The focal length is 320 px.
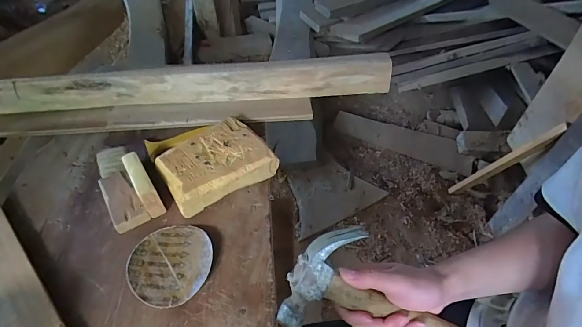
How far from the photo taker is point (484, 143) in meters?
1.15

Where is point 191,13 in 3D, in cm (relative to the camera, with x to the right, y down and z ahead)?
(-61.5, -92.5, 199.9)

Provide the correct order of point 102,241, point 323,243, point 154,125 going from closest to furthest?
point 323,243 → point 102,241 → point 154,125

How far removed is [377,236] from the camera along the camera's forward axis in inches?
47.12

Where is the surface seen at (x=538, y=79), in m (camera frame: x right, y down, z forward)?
(0.964, -0.329, 1.262)

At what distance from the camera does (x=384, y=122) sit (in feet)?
5.15

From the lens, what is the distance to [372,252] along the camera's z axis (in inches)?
45.97

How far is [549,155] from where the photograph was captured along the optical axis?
0.92m

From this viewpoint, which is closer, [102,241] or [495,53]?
[102,241]

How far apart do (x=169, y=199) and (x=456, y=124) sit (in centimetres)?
143.2

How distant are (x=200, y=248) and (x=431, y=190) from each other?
115.5 cm

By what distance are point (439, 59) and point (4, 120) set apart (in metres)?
1.63

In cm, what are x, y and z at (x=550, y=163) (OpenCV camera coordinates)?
(73.8, 0.1, 92.3)

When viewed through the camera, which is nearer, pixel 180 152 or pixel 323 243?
pixel 323 243

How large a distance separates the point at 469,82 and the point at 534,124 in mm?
510

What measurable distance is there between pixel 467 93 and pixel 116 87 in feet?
4.65

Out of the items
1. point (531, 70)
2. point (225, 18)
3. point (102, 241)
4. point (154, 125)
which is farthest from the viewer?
point (225, 18)

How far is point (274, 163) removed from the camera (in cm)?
42.4

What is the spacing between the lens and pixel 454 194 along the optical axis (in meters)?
1.30

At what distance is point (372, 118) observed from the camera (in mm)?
1606

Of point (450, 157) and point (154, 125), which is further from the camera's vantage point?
point (450, 157)

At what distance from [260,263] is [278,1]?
2.31 m

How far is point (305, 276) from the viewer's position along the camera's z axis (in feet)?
1.04
